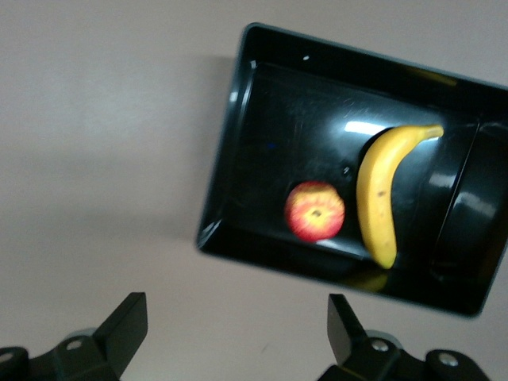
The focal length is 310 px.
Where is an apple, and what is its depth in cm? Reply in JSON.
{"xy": [314, 205], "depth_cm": 35.1}
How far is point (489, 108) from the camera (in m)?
0.35
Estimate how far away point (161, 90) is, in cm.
40.5
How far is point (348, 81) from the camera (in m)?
0.39
